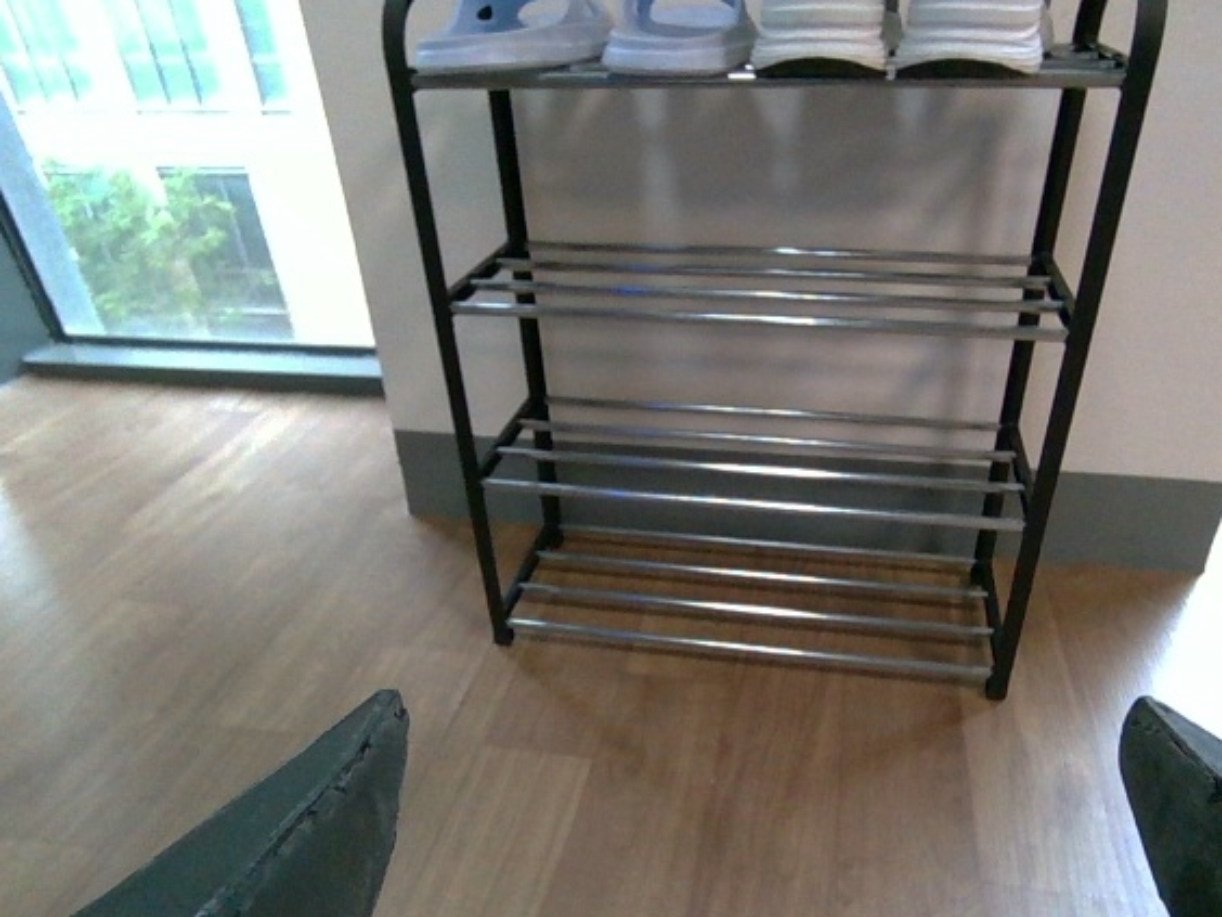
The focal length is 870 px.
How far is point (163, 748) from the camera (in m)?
0.838
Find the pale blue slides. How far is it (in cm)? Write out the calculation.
Location: (586, 33)
Endpoints: (436, 33), (607, 33)
Apparent size = 607 − 436 = 171 px
True size ≈ 12.5 cm
Depth = focal length × true size / apparent size = 870 × 12.5 / 171 = 63.6 cm
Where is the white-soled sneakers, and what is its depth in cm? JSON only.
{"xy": [954, 35], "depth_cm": 53.3}
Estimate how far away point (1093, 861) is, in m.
0.702
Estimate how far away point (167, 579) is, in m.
1.081
